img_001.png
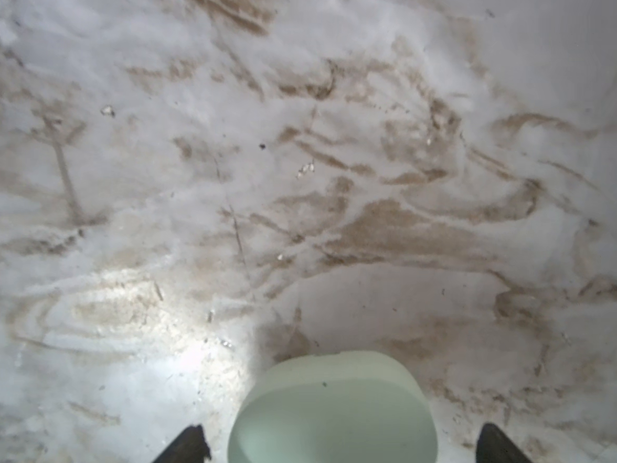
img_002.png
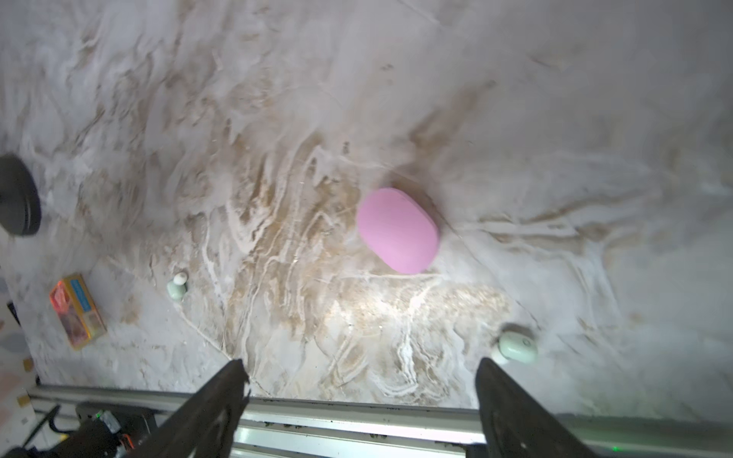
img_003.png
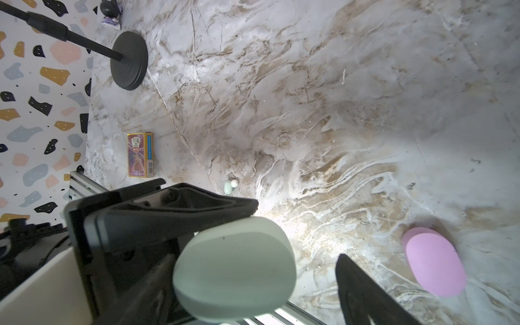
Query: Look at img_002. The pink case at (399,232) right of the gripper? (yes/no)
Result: yes
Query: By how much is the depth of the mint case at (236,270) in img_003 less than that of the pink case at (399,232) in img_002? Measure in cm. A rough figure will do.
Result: 8 cm
